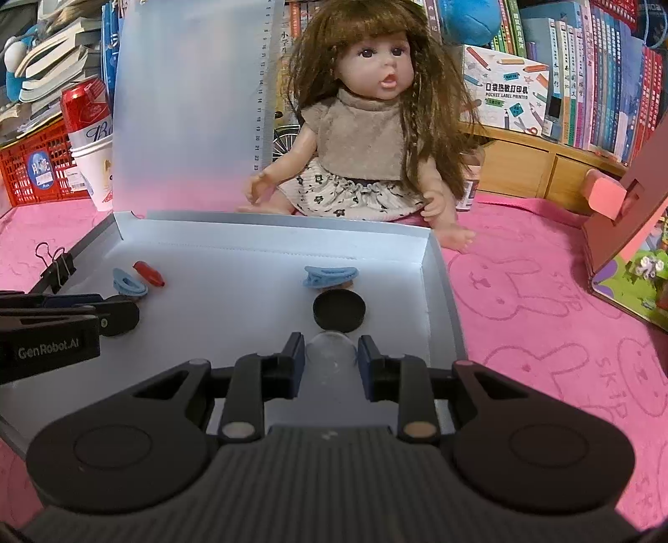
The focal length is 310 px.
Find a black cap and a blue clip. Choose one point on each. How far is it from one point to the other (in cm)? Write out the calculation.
Black cap: at (339, 310), depth ≈ 19.7 cm
Blue clip: at (321, 277), depth ≈ 21.5 cm
Difference in the image plane ≈ 2.3 cm
Depth difference = 21.5 − 19.7 = 1.8 cm
Distance = √(difference in the image plane² + depth difference²) = √(2.3² + 1.8²) = 2.9 cm
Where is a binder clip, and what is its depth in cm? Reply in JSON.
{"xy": [66, 261], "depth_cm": 19.4}
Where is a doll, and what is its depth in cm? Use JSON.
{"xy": [379, 95], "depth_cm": 23.4}
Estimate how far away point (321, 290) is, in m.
0.215
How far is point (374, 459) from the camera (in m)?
0.048
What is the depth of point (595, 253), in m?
0.213
